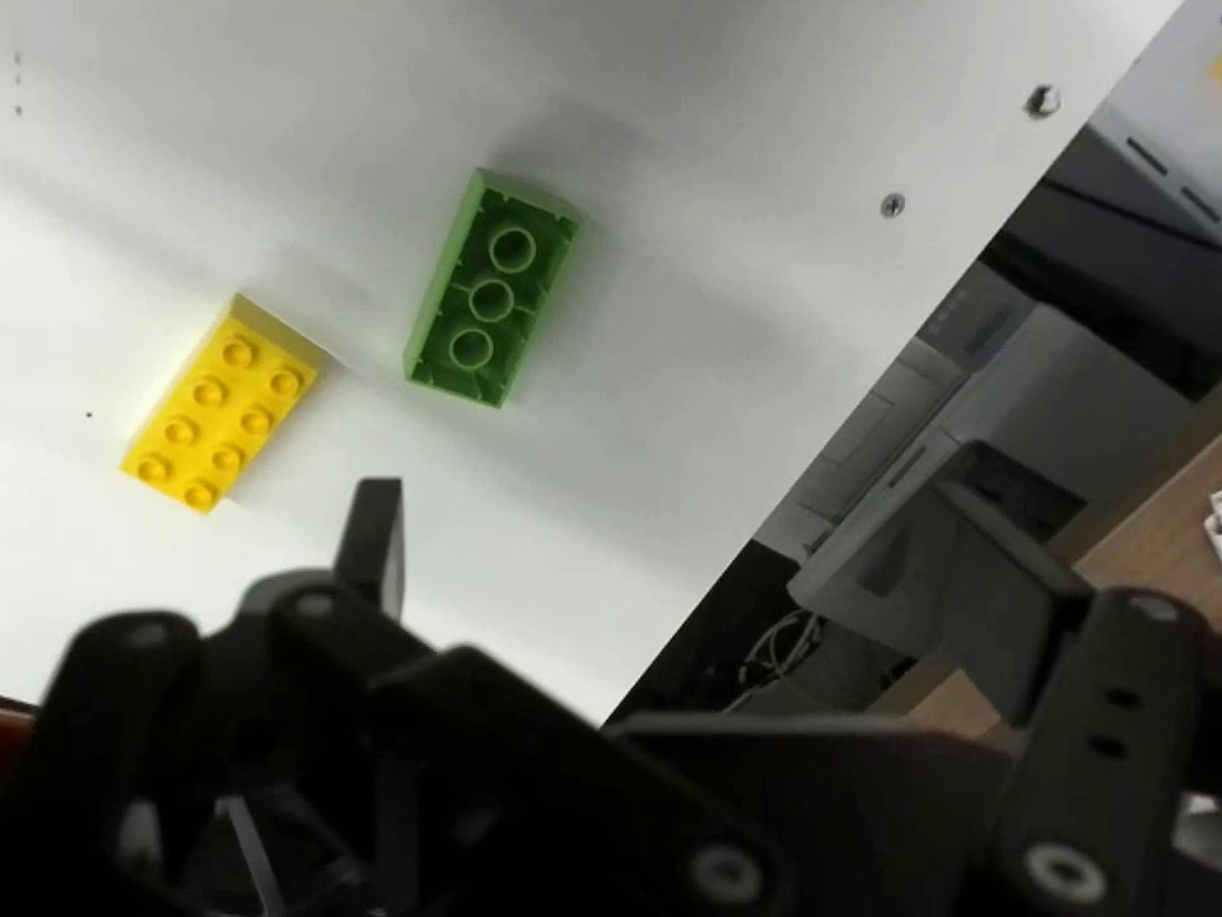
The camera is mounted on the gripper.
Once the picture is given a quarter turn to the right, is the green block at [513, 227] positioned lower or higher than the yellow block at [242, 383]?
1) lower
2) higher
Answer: 1
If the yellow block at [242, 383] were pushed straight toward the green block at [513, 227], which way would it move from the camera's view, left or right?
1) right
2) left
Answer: 1
